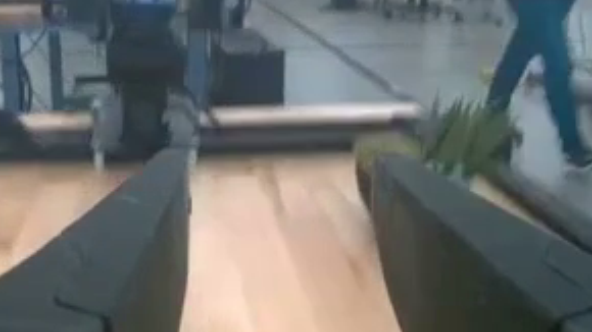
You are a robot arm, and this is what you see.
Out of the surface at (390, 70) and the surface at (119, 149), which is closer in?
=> the surface at (119, 149)
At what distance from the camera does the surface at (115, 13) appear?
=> 23 inches
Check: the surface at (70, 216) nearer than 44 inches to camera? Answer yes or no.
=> yes
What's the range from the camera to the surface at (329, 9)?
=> 175 inches
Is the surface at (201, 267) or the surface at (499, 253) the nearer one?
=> the surface at (499, 253)
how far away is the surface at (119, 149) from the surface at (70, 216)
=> 6 inches
